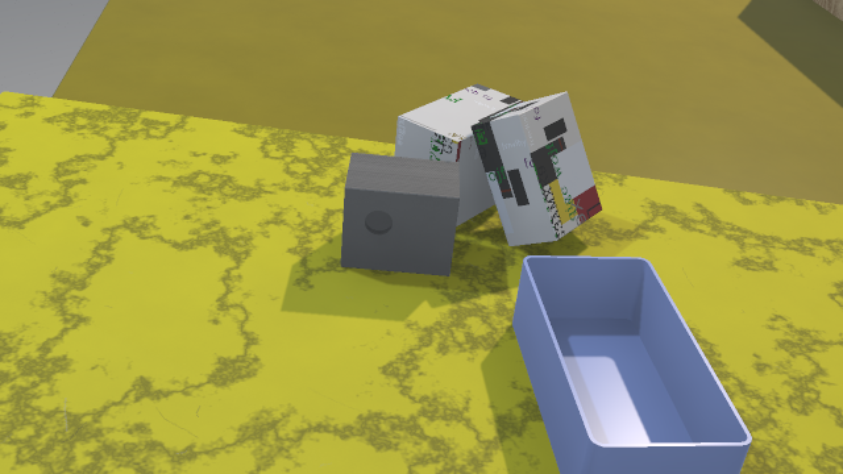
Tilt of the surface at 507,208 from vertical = 0°
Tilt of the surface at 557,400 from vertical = 0°
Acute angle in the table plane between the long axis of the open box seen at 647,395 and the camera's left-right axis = 84°
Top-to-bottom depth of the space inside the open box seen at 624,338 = 0.038 m
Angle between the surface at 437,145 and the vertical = 0°
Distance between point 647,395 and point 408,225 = 0.153 m
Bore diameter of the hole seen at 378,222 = 0.015 m
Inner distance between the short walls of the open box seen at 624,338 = 0.133 m
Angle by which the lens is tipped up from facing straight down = 59°
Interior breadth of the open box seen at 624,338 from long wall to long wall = 0.064 m
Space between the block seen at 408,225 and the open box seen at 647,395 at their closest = 0.050 m
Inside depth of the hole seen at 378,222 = 0.004 m
